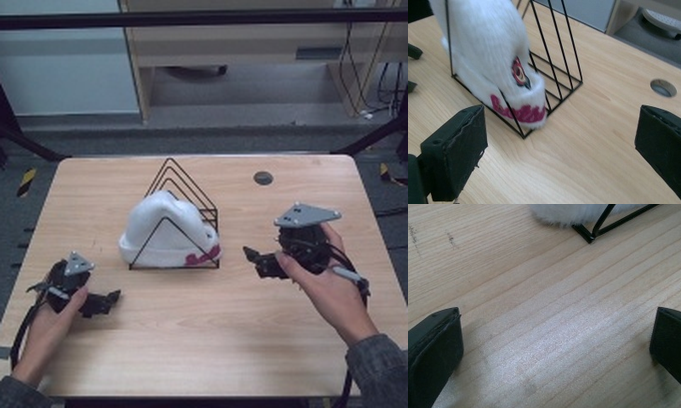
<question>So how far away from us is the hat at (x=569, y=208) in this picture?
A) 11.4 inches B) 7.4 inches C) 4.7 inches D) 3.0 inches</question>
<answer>C</answer>
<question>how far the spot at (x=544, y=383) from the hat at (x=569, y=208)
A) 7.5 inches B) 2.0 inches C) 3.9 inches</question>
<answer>C</answer>
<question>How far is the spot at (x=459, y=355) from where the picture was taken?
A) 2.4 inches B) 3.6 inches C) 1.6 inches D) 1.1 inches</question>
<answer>B</answer>
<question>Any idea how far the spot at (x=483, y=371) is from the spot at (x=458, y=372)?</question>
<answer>0.5 inches</answer>
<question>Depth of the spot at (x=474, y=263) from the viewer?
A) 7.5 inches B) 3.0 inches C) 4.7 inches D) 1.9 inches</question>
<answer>C</answer>
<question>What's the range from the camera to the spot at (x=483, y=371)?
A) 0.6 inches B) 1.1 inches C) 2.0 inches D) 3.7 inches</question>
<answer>D</answer>
